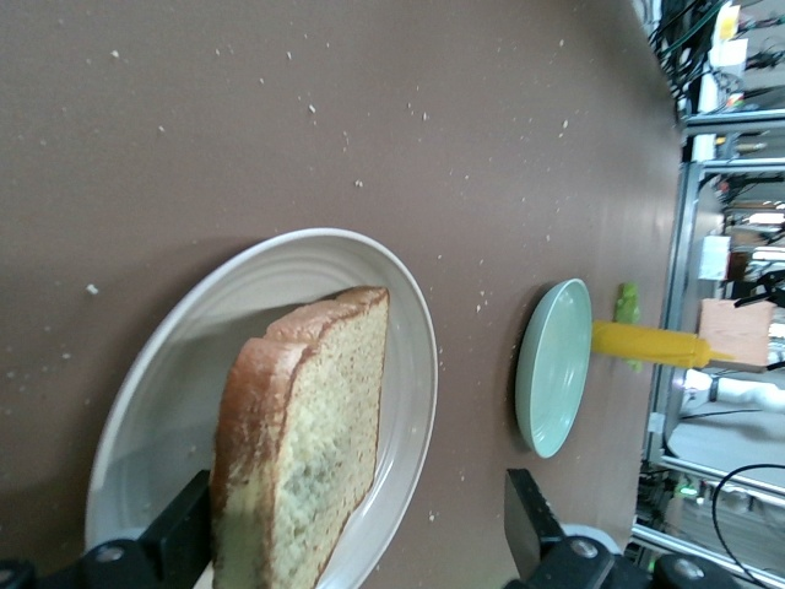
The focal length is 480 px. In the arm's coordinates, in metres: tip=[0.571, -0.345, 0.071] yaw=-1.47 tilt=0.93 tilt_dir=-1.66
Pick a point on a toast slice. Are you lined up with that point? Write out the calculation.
Toast slice: at (302, 454)
Where the gripper would land if lowered vertically: (323, 459)
Offset right in the image ≈ -0.015 m
Offset up in the image ≈ 0.012 m
Image right, in the arm's axes = (cos(yaw), sin(yaw)) = (cos(-1.47), sin(-1.47)) = (0.101, -0.995)
Image up, in the arm's axes = (-sin(yaw), cos(yaw)) = (0.995, 0.101)
Move = offset right · image right + offset up · image up = -0.015 · (0.101, -0.995) + 0.012 · (0.995, 0.101) = (0.010, 0.016) m
Target = tip + move = (0.571, -0.345) + (0.010, 0.016) = (0.581, -0.329) m
Length of the move = √(0.010² + 0.016²) = 0.019 m
Lined up (within 0.02 m)? 0.019 < 0.02, so yes
